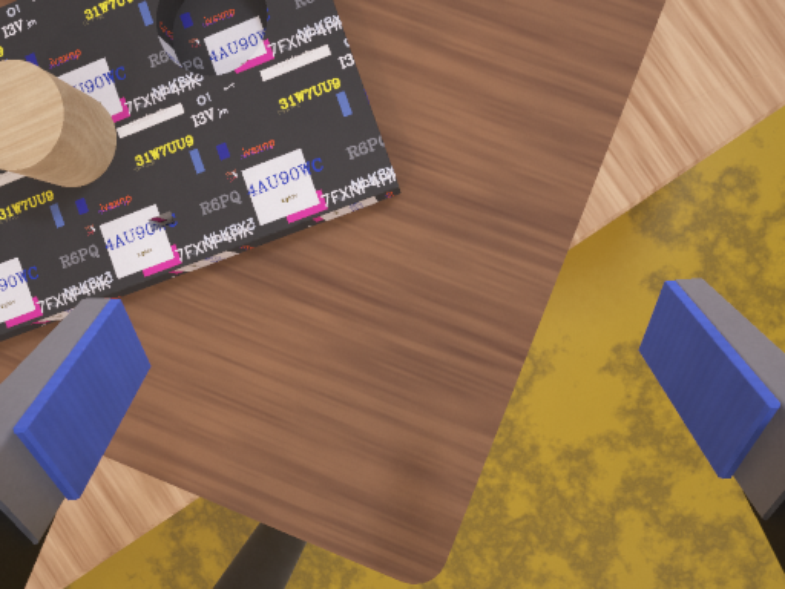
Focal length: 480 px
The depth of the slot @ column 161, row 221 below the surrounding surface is 1.0 cm.
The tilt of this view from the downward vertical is 4°.
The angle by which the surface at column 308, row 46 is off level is 0°.
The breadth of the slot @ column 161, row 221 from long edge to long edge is 0.6 cm.
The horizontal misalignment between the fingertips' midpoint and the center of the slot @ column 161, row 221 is 11.5 cm.
